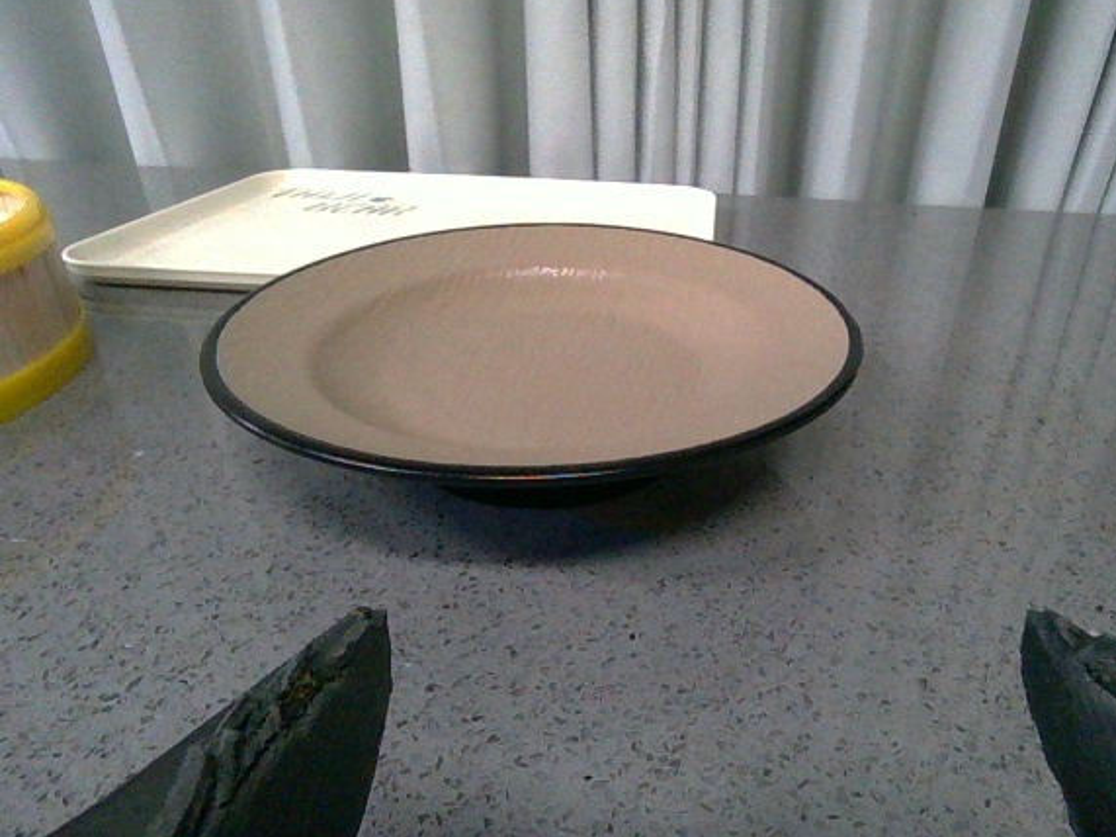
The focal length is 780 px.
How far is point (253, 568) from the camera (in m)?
0.23
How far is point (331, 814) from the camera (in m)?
0.09
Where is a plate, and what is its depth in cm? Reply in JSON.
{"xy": [550, 354], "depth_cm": 31.8}
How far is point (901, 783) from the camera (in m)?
0.17
